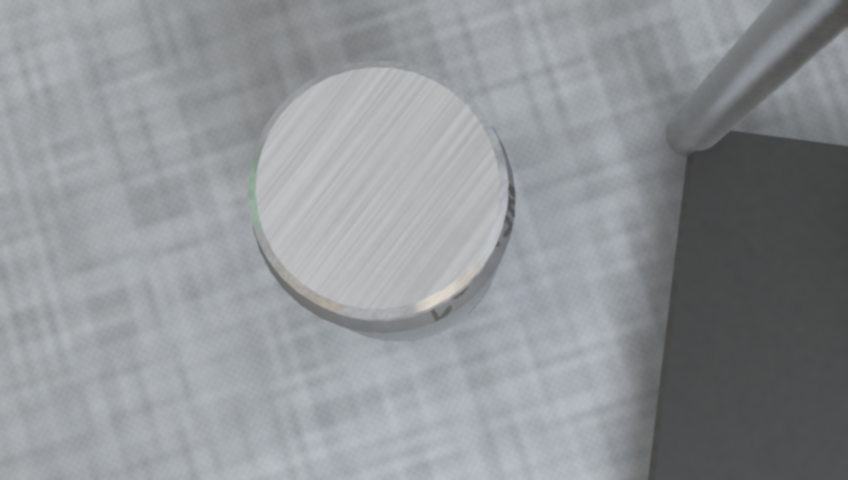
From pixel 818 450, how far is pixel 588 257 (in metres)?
0.085

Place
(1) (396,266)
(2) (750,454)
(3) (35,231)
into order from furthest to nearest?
(3) (35,231) → (2) (750,454) → (1) (396,266)

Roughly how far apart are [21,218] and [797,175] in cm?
23.0

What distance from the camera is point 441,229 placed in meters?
0.259

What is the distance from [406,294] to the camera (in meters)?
0.257

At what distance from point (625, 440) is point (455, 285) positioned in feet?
0.409

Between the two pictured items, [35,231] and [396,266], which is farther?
[35,231]

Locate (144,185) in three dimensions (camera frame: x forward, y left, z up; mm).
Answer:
(371, 84, 16)

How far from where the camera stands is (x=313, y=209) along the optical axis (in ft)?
0.852

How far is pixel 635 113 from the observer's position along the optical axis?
1.215 ft

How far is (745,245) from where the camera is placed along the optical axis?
354mm

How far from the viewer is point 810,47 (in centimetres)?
24.3

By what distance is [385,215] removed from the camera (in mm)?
259

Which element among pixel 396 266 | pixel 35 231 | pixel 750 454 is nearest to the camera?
pixel 396 266

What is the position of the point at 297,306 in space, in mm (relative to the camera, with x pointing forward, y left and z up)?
(366, 38, -20)

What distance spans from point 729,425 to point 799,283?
45 mm

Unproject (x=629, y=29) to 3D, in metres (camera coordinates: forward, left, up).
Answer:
(0.373, -0.062, 0.064)

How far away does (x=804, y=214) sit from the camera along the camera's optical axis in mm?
354

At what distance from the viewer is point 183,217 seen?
370 mm

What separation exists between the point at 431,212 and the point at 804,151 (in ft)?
0.482

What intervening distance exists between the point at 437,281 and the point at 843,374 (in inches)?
5.94

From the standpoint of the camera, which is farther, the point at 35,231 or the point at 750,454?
the point at 35,231
